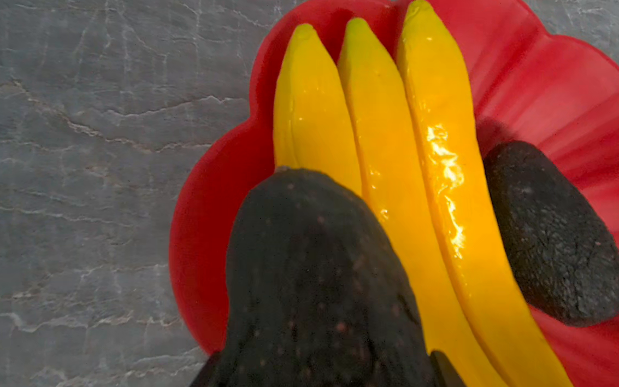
Say the depth of the point at (253, 104). Report lengths in centimeters. Return JSON. -> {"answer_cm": 14.7}
What distance separates the point at (88, 373) from the camera? Report lengths in centimeters. Return JSON. -> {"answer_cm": 16.8}
Kindly provide the distance between the point at (108, 88) and the point at (253, 209). Report lengths in centimeters. Return JSON. -> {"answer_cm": 14.5}
I want to know how far the point at (382, 273) is from the point at (253, 104). Report lengths in centimeters. Return JSON. -> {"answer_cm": 9.2}
What's the straight distance from the point at (77, 250) over to the point at (88, 373)? Report lengths in centimeters. Return JSON. -> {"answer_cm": 4.9}
